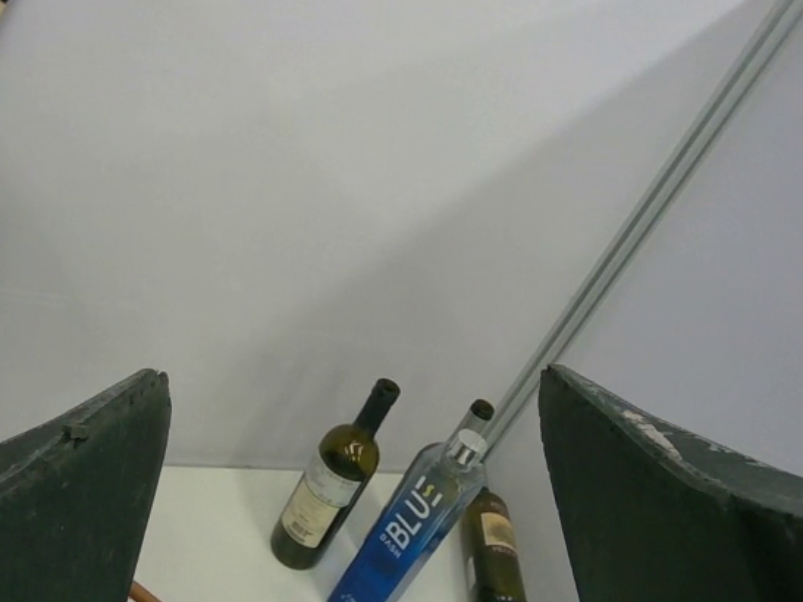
Operator: Please work out how wide the wine bottle at [339, 470] is. Give it in mm.
Robot: roughly 67 mm
Operator: For this image, determine the depth of the metal rod. Give it in mm.
Robot: roughly 763 mm
